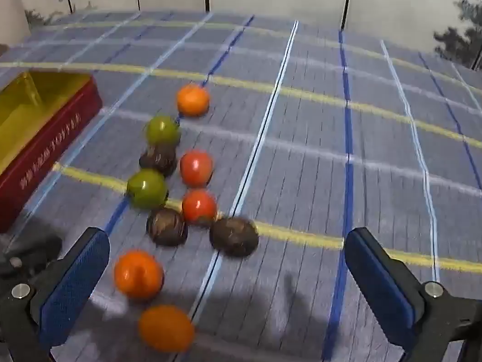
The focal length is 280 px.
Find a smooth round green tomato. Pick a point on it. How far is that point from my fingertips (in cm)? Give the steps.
Where the fingertips would meet: pixel (228, 226), depth ~ 12.9 cm
Smooth round green tomato: pixel (146, 186), depth ~ 22.4 cm
Ahead = object depth - fingertip depth = 22.4 - 12.9 = 9.5 cm
Right of the fingertips ~ -6.7 cm
Down from the fingertips ~ -0.6 cm
Total distance = sqrt(ahead**2 + right**2 + down**2) = sqrt(9.5**2 + (-6.7)**2 + (-0.6)**2) = 11.6 cm
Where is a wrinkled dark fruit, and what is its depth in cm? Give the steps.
Position in the image: (234, 235)
Edge pixels: (209, 237), (258, 237)
Span in pixels = 258 - 209 = 49 px
Real span ~ 3.6 cm
Depth = focal length * real span / span in pixels = 280 * 3.6 / 49 = 20.6 cm
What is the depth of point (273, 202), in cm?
24.0
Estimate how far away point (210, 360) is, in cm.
15.2
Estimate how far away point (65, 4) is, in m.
1.289
